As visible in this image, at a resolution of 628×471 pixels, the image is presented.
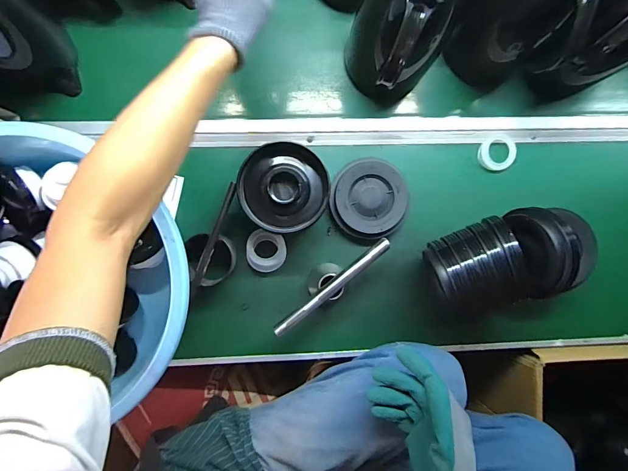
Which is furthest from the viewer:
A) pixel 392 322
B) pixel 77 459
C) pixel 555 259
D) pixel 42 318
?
pixel 392 322

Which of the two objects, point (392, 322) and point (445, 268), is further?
point (392, 322)

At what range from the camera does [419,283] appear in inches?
22.17

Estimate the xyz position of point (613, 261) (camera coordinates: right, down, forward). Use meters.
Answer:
(0.584, 0.052, 0.687)

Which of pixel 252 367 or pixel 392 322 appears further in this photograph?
pixel 252 367

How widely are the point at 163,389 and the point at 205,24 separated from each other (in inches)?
21.84

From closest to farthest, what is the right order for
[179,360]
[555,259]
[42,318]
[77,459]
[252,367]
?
[77,459]
[42,318]
[555,259]
[179,360]
[252,367]

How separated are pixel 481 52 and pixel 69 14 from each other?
0.607 metres

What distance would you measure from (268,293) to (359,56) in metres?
0.380

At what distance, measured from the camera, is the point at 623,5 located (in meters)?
0.424

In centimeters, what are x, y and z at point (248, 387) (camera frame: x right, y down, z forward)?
(-11.8, 27.4, 63.4)

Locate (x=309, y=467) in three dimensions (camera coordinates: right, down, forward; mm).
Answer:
(-6, 297, 451)

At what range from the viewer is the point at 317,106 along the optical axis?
0.562 metres

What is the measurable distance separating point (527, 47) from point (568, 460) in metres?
0.574

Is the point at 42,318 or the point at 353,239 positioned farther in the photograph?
the point at 353,239

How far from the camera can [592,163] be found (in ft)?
2.265

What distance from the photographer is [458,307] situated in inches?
17.83

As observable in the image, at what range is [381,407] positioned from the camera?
0.416 m

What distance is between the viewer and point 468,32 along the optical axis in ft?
1.702

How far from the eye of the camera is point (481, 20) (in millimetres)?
494

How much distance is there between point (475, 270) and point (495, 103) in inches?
13.99

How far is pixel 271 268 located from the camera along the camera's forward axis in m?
0.540

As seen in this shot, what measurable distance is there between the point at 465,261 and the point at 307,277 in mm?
233
